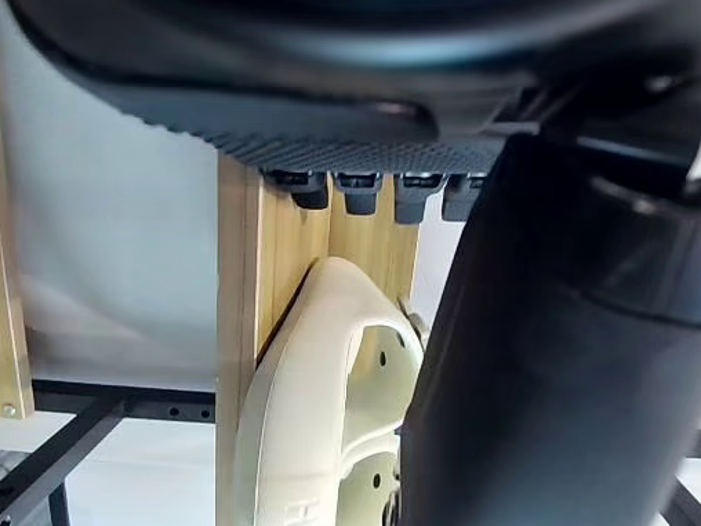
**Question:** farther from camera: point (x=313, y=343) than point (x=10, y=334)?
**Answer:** No.

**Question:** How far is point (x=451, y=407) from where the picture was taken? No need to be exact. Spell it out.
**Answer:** Sixty-one millimetres.

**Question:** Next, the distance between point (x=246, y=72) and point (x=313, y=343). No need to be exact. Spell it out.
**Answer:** One hundred four millimetres.

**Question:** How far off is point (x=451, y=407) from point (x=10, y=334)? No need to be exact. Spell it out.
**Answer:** Four hundred forty-seven millimetres.

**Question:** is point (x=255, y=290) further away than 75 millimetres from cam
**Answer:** Yes.

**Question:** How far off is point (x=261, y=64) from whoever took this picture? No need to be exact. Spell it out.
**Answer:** Fifty-two millimetres.

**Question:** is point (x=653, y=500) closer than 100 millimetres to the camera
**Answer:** Yes.

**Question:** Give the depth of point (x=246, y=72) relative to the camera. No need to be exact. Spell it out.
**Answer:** Fifty-three millimetres.

